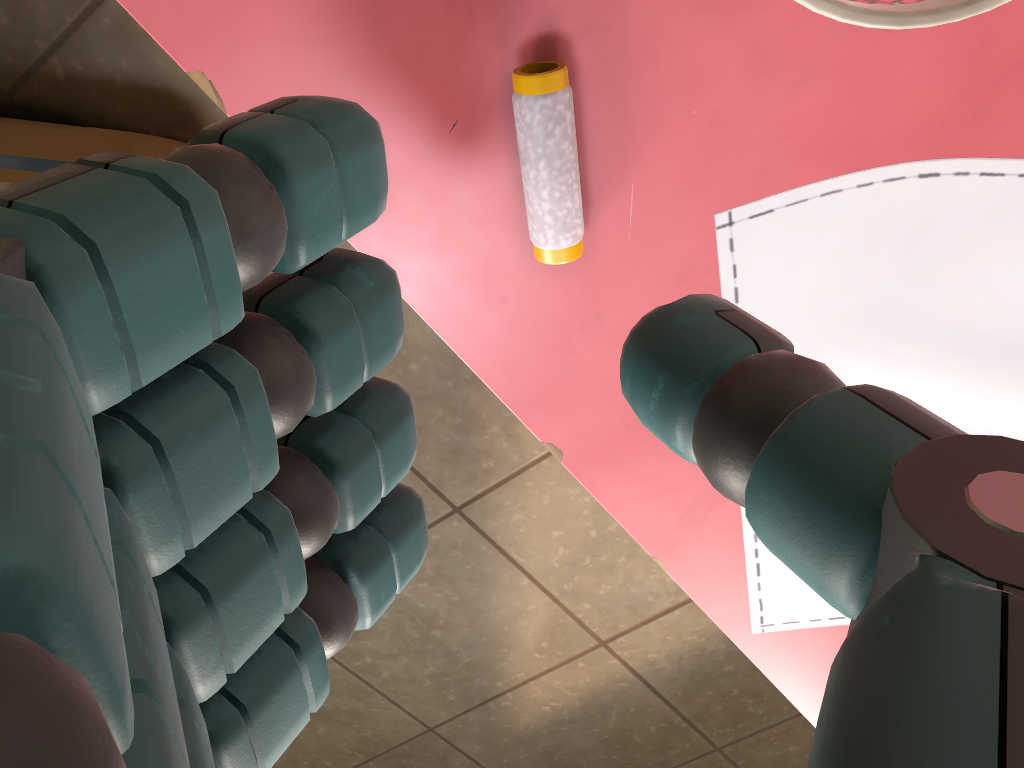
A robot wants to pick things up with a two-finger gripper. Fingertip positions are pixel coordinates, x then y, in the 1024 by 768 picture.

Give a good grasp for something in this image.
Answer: [[484, 170], [614, 152]]

